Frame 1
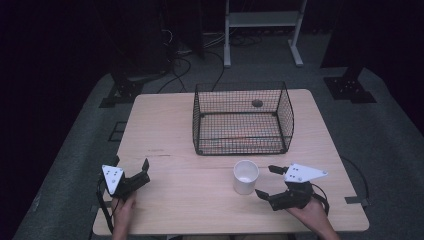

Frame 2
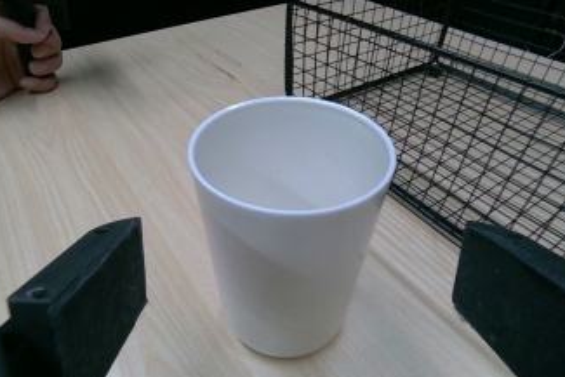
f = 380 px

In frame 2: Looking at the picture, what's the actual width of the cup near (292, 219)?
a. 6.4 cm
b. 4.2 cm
a.
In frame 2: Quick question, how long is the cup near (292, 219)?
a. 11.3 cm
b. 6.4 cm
a.
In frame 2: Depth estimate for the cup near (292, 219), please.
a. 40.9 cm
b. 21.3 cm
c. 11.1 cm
c.
